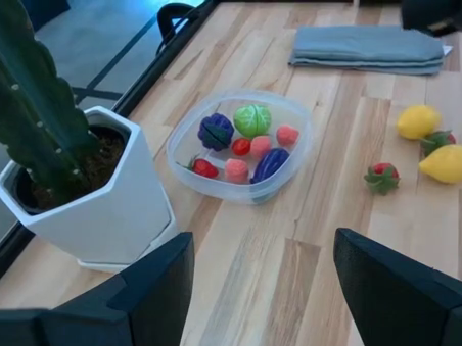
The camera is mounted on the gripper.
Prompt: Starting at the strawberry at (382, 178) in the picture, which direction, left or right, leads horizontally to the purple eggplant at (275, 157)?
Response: left

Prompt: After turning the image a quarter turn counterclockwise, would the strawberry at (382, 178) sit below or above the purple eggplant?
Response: above

